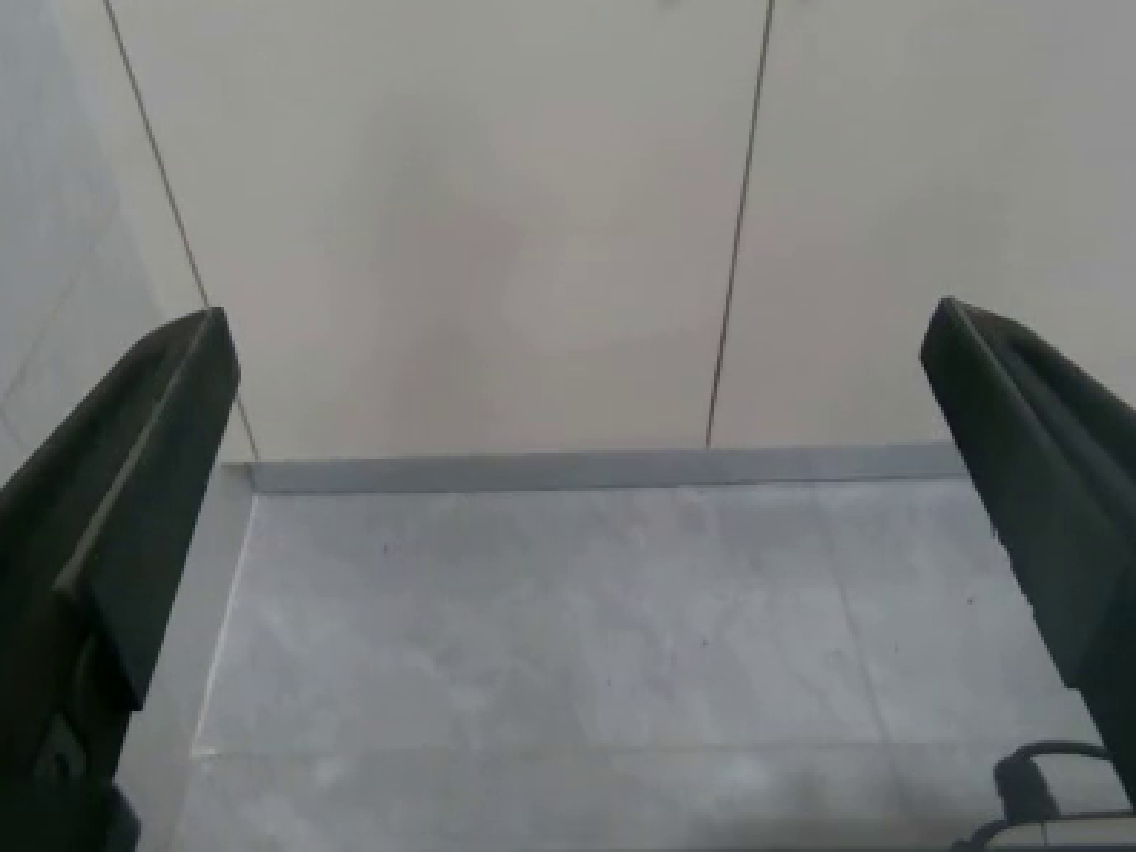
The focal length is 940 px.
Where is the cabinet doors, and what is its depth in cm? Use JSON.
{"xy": [460, 136], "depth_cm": 60.6}
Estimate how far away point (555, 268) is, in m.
0.678
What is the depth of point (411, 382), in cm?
74.9
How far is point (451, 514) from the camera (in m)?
0.903
